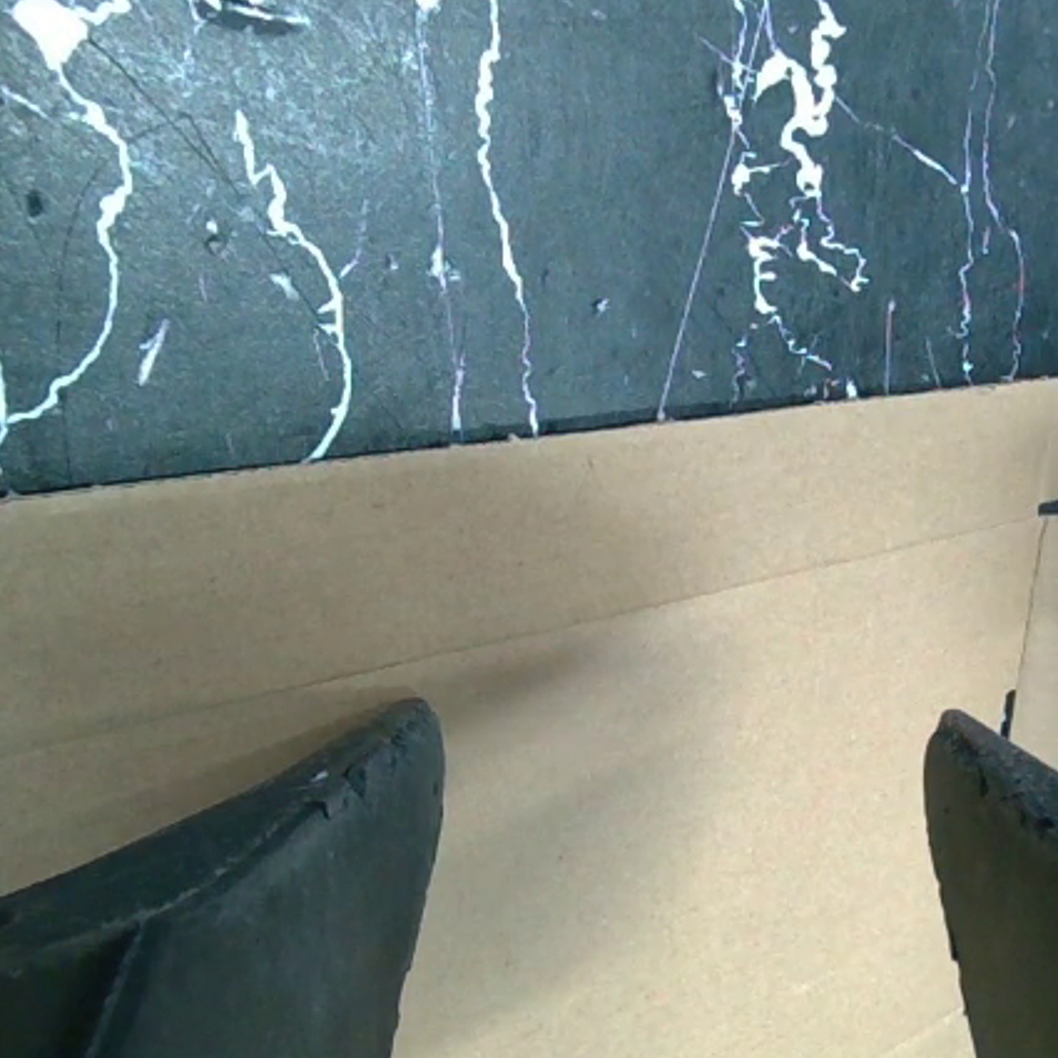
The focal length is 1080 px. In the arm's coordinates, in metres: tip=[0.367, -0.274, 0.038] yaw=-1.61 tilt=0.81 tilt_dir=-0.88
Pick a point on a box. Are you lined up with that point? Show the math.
Box: pixel (685, 608)
Spot straight below the gripper: (588, 673)
Error right in the image ≈ 0.018 m
Error up in the image ≈ 0.007 m
Image right, in the arm's axes = (cos(yaw), sin(yaw)) = (cos(-1.61), sin(-1.61)) = (-0.039, -0.999)
Image up, in the arm's axes = (-sin(yaw), cos(yaw)) = (0.999, -0.039)
Move = error right * image right + error up * image up = 0.018 * (-0.039, -0.999) + 0.007 * (0.999, -0.039) = (0.006, -0.018) m
Target = tip + move = (0.367, -0.274) + (0.006, -0.018) = (0.373, -0.292) m
Distance to move = sqrt(0.006^2 + (-0.018)^2) = 0.019 m
Lined up (within 0.02 m)? 0.019 < 0.02, so yes
